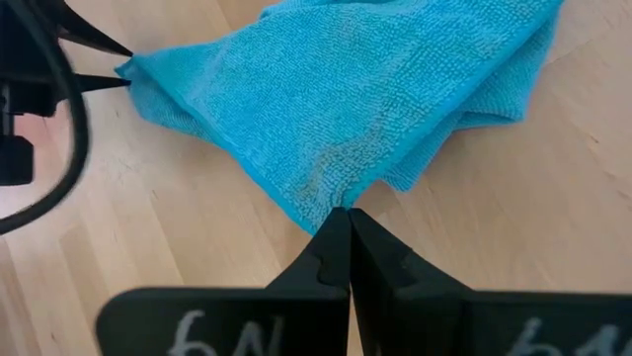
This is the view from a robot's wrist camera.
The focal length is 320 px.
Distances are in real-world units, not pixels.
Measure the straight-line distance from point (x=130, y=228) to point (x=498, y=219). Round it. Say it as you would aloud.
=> twelve inches
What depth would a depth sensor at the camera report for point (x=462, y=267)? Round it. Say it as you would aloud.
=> seven inches
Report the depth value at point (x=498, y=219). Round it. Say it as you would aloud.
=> seven inches
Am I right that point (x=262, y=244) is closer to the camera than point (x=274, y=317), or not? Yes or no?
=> no
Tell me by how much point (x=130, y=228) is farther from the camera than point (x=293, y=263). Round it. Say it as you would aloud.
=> nine inches
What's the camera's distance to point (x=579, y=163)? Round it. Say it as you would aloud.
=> six inches
